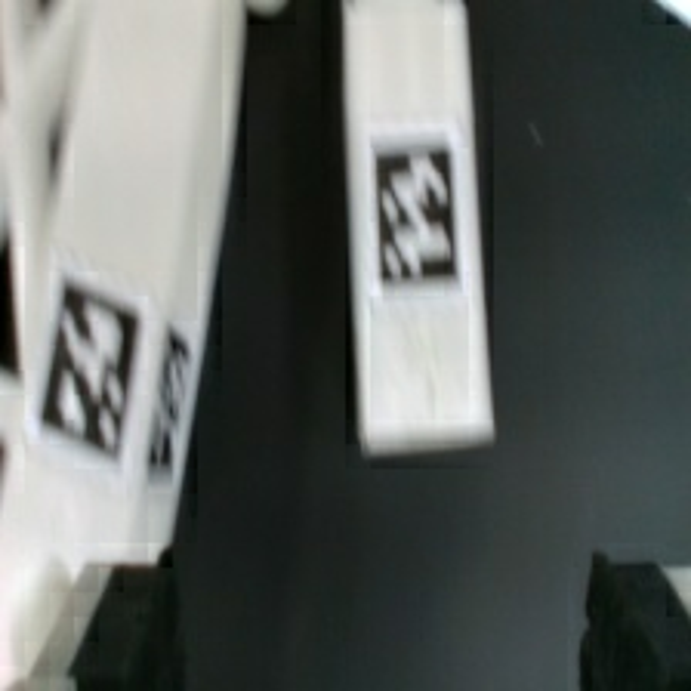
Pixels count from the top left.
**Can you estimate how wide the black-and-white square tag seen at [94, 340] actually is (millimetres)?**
19

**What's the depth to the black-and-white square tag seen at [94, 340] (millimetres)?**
115

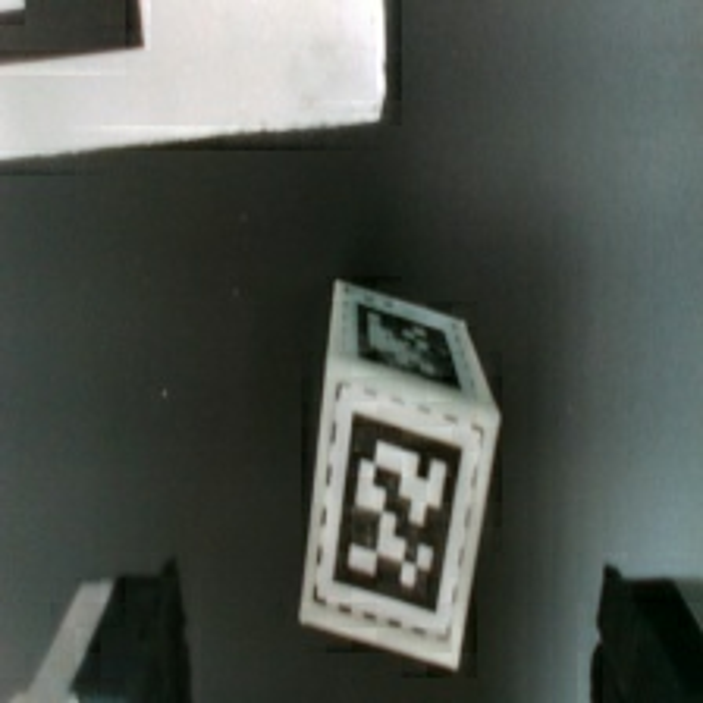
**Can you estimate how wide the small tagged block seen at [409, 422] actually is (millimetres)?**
30

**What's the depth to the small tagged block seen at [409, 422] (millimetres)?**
86

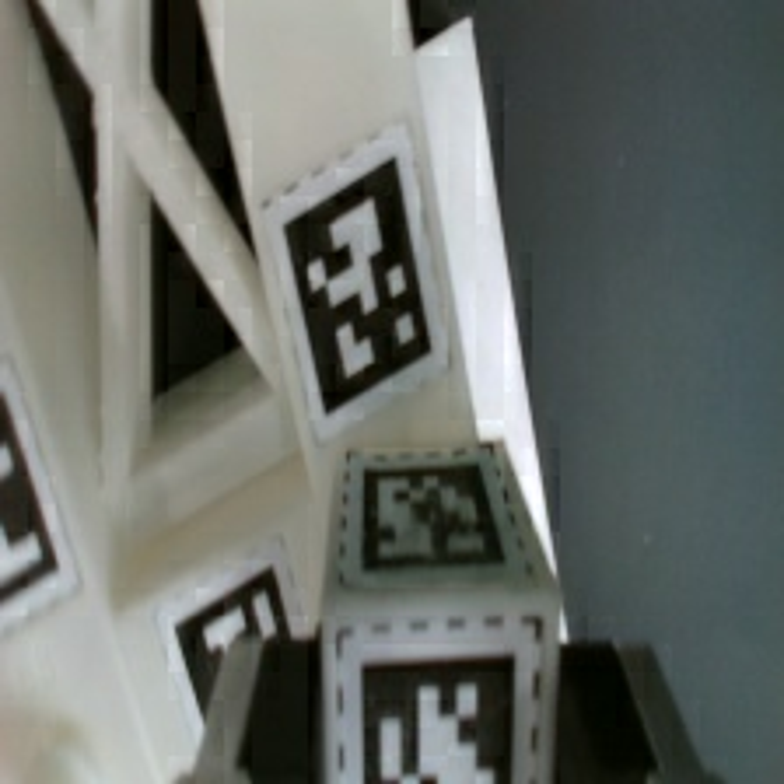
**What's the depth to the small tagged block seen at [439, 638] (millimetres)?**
66

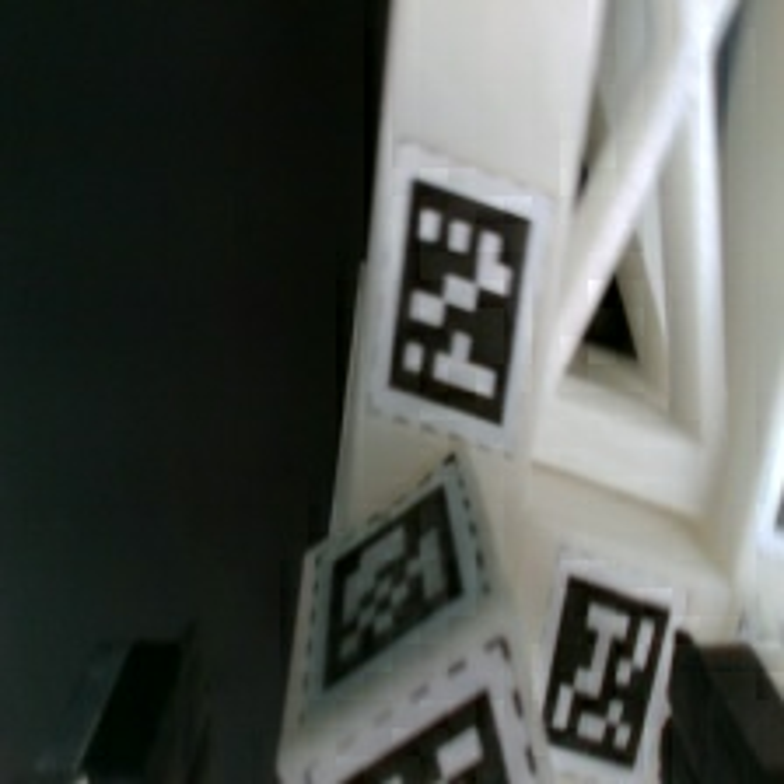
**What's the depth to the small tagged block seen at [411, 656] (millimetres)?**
68

